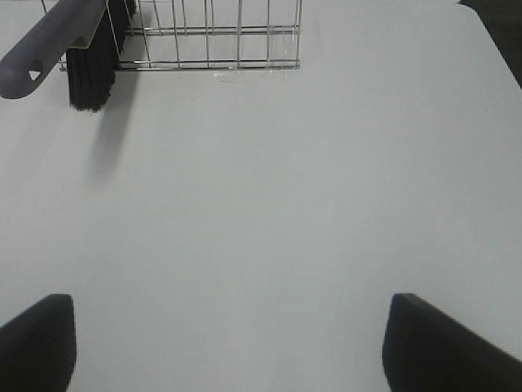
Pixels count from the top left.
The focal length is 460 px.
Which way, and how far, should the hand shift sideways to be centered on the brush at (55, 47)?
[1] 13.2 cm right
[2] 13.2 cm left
2

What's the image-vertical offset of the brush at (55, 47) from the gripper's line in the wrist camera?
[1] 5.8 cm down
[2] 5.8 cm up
2

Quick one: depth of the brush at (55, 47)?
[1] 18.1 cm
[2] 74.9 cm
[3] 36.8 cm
3

